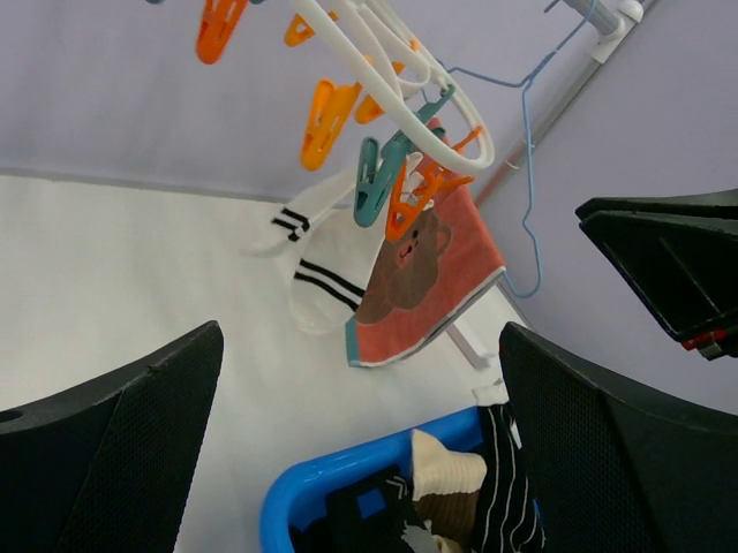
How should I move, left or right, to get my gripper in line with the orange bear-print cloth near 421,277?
Right

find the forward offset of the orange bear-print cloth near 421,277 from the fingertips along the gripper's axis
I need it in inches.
11.0 inches

